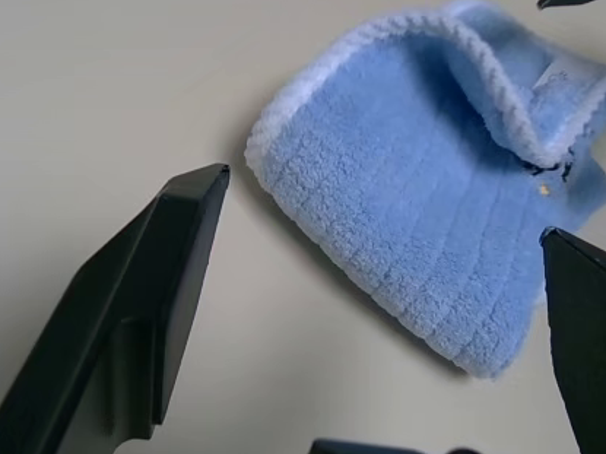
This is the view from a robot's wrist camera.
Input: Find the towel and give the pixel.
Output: <428, 194>
